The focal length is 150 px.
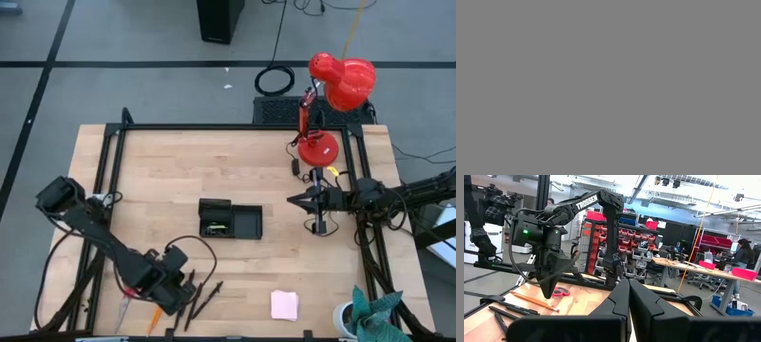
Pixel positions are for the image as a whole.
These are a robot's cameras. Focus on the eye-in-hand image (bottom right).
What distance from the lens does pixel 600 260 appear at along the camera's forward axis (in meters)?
2.37

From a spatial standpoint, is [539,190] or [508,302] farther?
[539,190]

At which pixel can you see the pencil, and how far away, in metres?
(535, 301), 0.493 metres

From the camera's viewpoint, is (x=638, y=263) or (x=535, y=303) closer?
(x=535, y=303)

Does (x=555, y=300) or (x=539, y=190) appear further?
(x=539, y=190)

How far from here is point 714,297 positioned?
2.86 meters

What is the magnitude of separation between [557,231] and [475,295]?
2134 mm

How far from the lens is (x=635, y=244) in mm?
2214

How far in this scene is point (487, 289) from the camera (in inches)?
78.80

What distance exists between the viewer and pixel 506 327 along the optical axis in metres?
0.36

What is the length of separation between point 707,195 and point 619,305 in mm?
5110

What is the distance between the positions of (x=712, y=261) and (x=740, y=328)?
10.283ft

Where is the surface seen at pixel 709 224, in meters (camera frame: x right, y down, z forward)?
(3.140, -1.129, 4.849)

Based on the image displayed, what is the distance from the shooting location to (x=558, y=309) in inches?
19.12

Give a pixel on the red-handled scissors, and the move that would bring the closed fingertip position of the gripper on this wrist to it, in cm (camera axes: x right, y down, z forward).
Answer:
(560, 291), offset (-21.5, 10.8, 47.4)

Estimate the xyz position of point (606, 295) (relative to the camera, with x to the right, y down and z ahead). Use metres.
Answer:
(-0.027, 0.156, 0.651)

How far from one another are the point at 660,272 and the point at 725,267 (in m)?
1.09

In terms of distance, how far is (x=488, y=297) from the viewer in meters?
0.46

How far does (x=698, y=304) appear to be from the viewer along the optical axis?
27.90 inches
